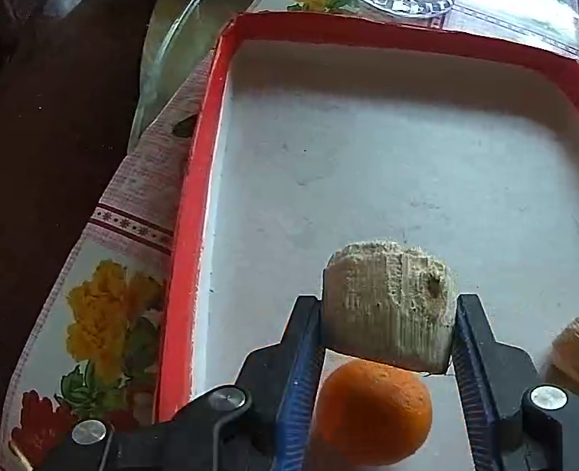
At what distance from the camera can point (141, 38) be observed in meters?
0.302

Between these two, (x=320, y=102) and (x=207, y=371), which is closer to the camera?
(x=207, y=371)

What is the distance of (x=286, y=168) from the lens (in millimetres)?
206

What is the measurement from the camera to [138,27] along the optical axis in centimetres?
30.9

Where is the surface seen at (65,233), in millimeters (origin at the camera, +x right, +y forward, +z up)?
(-112, 216, -2)

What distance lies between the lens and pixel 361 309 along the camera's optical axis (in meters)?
0.104

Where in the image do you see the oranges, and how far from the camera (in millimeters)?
[373,413], 125 millimeters

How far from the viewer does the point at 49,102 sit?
10.49 inches

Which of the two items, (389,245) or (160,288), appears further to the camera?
(160,288)

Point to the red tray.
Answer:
(435, 157)

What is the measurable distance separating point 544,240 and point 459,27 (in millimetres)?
173

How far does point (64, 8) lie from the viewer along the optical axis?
1.069 ft

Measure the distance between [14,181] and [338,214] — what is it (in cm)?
18.3

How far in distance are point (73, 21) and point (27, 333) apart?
0.247 m

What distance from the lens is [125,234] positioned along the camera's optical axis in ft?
0.616

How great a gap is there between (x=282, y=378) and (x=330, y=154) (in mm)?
138

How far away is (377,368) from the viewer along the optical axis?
13.4cm

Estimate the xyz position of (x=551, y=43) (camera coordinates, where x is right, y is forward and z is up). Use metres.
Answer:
(0.189, 0.286, 0.141)

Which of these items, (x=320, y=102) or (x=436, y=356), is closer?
(x=436, y=356)
